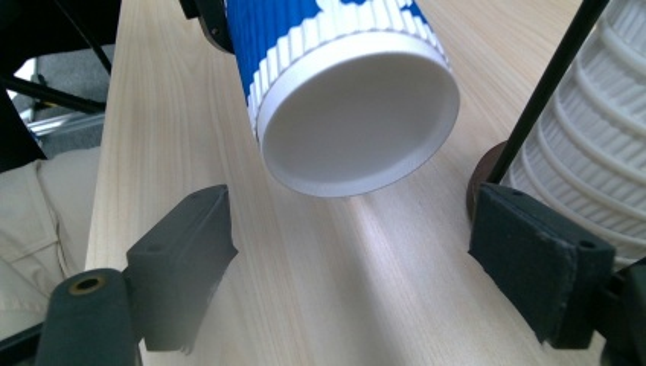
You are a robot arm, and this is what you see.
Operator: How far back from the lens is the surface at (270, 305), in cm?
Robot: Depth: 16.2 cm.
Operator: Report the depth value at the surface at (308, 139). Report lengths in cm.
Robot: It's about 8.7 cm away.
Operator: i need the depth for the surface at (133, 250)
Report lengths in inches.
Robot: Its depth is about 2.6 in.
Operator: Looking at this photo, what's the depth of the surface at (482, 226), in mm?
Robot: The surface at (482, 226) sits about 91 mm away.
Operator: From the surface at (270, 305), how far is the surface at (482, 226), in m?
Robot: That's roughly 0.111 m.
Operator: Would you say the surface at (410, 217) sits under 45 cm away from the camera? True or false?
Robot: True
